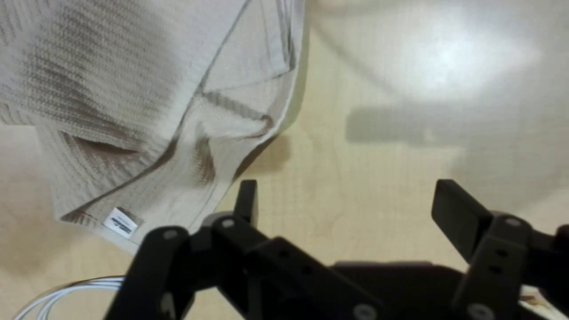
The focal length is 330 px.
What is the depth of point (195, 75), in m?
0.250
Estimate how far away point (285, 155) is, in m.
0.274
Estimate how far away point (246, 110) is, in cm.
26.1
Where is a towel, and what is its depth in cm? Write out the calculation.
Pixel: (134, 66)
Edge pixels: (13, 125), (286, 125)
Size in pixels = 286 - 13 = 273 px
Actual size ≈ 21.0 cm
Depth = focal length × actual size / size in pixels = 330 × 21.0 / 273 = 25.4 cm
